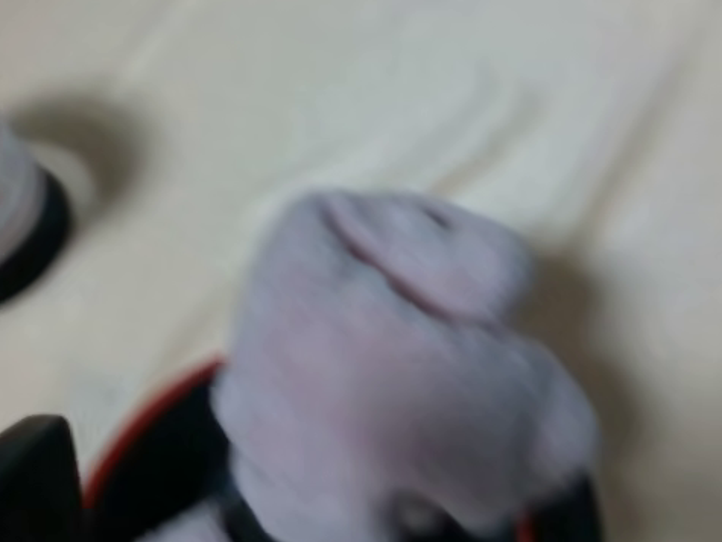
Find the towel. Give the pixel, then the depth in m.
(397, 363), 0.229m
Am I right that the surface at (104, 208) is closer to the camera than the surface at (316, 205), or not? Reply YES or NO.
NO.
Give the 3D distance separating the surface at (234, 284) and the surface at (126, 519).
Somewhere around 0.130m.
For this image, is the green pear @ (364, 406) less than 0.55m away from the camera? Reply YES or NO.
I can't tell, because I don't see any green pear.
